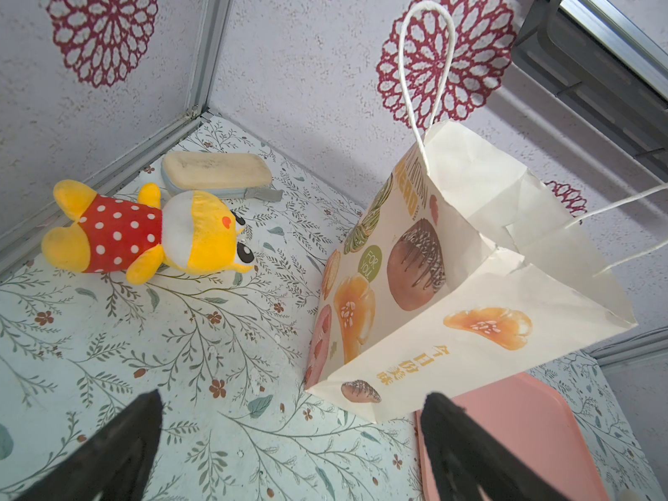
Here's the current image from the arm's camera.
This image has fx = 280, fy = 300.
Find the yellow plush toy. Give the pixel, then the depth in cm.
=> (140, 234), 26.8 cm
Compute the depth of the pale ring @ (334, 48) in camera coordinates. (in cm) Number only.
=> Not in this picture.
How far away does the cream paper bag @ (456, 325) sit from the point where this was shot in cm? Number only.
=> 22.8
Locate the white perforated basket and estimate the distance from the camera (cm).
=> Can't see any white perforated basket.
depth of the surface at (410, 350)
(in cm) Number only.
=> 25.6
